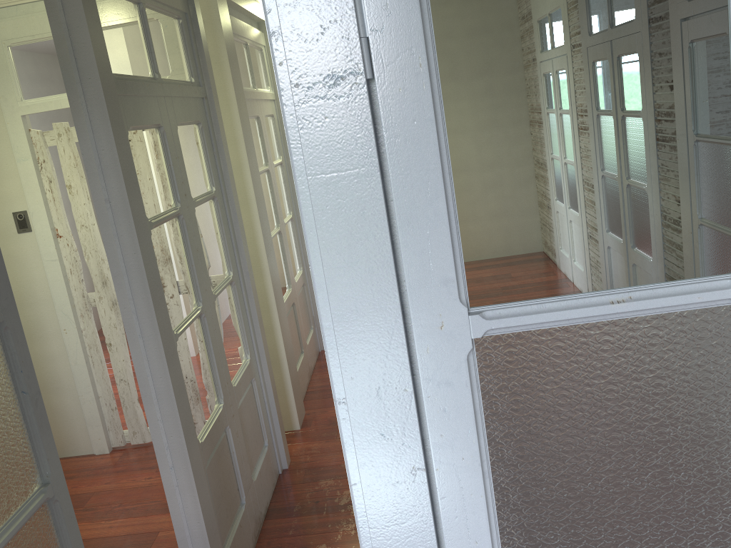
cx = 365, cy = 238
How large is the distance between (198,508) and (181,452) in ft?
0.74

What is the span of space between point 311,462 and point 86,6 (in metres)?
2.65

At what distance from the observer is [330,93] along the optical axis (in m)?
0.79

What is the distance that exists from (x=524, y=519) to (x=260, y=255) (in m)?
3.01

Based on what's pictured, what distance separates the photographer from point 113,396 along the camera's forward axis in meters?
4.08

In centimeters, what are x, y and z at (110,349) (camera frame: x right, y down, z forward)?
(-162, 71, 400)

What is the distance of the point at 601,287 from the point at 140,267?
5.44ft

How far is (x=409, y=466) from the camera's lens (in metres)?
0.89

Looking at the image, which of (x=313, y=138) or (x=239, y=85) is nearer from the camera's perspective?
(x=313, y=138)

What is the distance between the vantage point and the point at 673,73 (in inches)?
30.9

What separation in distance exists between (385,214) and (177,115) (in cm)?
216

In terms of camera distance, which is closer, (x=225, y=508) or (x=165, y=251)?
(x=225, y=508)

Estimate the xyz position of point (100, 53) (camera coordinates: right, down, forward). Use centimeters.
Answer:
(-85, -59, 202)

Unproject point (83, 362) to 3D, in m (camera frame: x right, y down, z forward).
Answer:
(-1.77, 0.78, 3.98)

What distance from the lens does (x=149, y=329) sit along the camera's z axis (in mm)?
2160

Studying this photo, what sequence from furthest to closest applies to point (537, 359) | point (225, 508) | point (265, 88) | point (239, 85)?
point (265, 88)
point (239, 85)
point (225, 508)
point (537, 359)

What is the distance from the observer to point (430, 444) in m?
0.89

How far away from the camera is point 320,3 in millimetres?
764

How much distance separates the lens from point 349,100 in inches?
31.0

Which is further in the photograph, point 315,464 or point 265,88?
point 265,88

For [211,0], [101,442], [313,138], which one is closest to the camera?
[313,138]

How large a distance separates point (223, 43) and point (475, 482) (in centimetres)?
316

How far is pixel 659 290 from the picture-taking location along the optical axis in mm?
836
